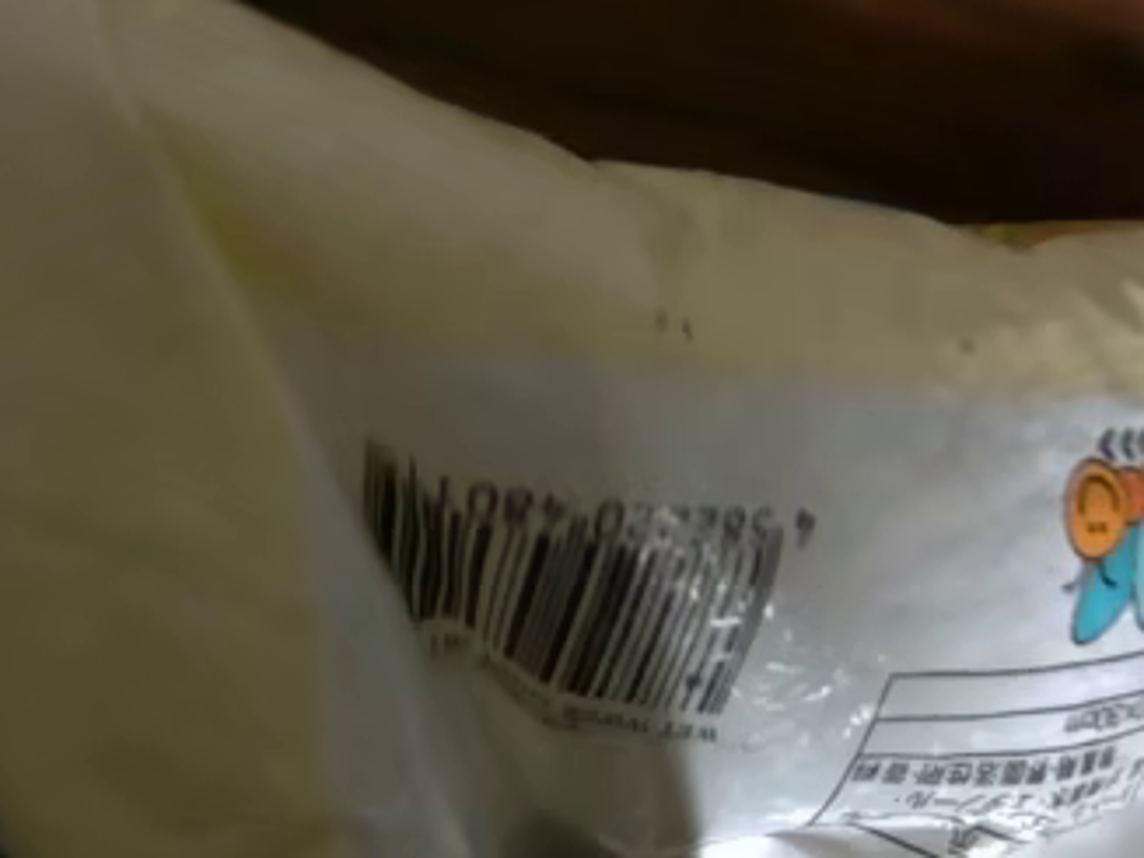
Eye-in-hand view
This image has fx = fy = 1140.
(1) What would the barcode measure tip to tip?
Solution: 0.030 meters
